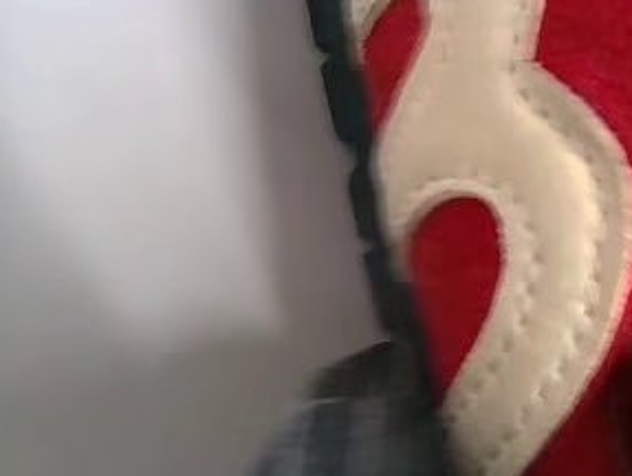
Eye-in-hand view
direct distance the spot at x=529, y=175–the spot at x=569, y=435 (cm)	2.4
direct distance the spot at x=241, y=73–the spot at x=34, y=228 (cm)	3.4
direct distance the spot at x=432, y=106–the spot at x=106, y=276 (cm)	3.9
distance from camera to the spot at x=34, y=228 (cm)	9.6
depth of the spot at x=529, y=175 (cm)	7.9
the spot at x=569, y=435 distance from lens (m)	0.076
